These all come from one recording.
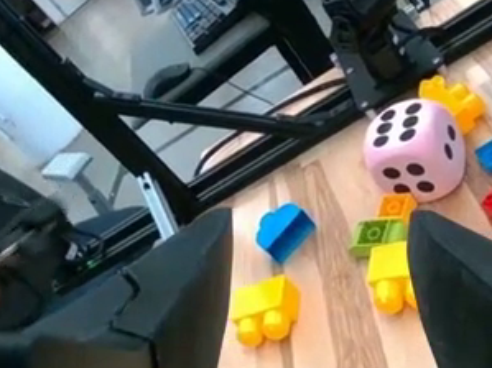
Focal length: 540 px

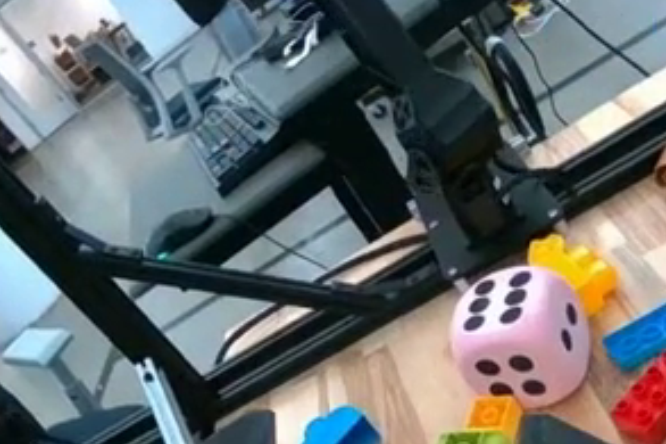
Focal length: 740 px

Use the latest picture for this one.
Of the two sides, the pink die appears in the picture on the right.
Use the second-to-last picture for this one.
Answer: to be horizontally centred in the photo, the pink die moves left.
